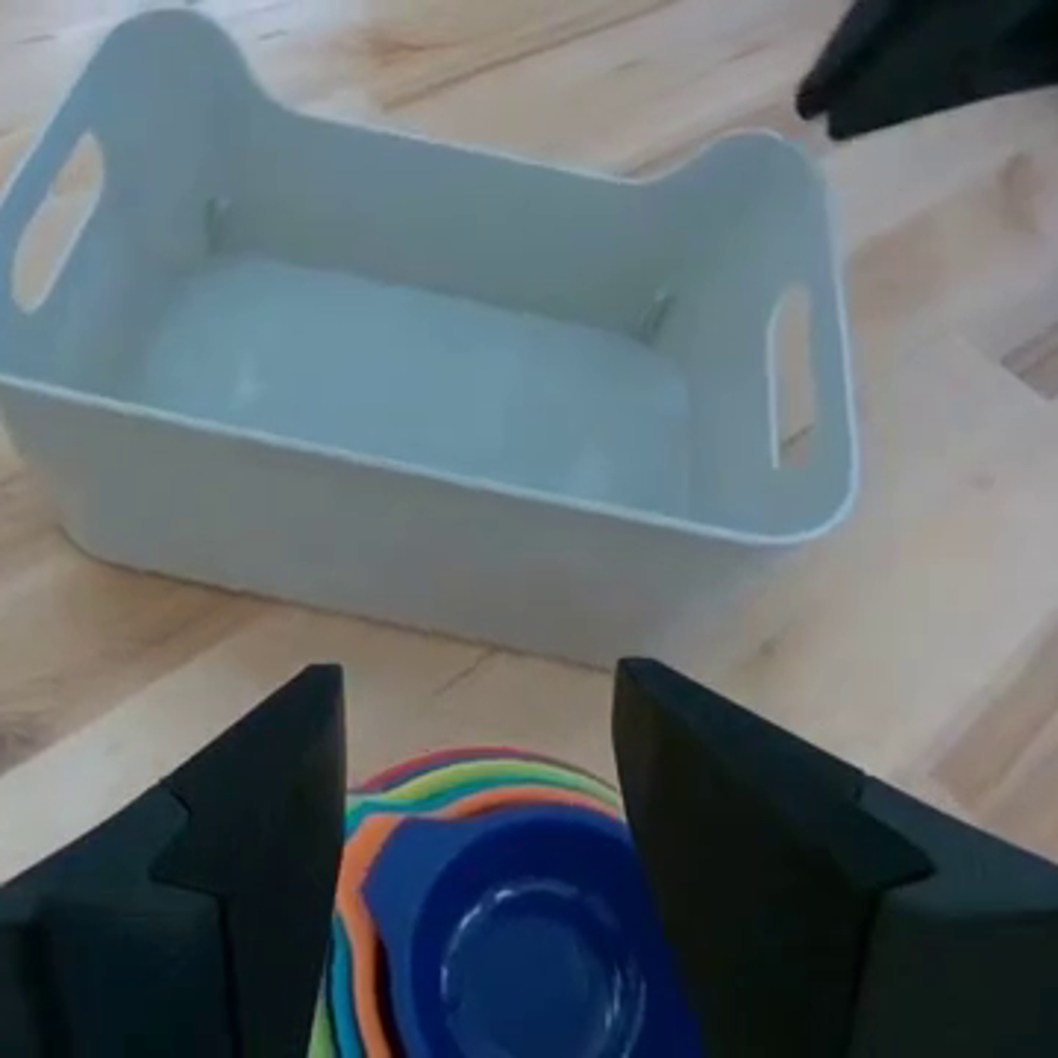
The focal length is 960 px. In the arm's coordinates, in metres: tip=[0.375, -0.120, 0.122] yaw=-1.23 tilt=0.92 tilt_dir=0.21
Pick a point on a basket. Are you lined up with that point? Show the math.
Basket: pixel (412, 383)
Spot straight below the gripper: (392, 843)
Gap right in the image ≈ 0.018 m
Gap up in the image ≈ 0.161 m
Image right, in the arm's axes = (cos(yaw), sin(yaw)) = (cos(-1.23), sin(-1.23)) = (0.334, -0.942)
Image up, in the arm's axes = (-sin(yaw), cos(yaw)) = (0.942, 0.334)
Move = gap right × image right + gap up × image up = 0.018 × (0.334, -0.942) + 0.161 × (0.942, 0.334) = (0.158, 0.037) m
Goal = tip + move = (0.375, -0.120) + (0.158, 0.037) = (0.533, -0.083) m
Distance to move = √(0.158² + 0.037²) = 0.162 m
Lined up (within 0.02 m)? 0.162 ≥ 0.02, so no
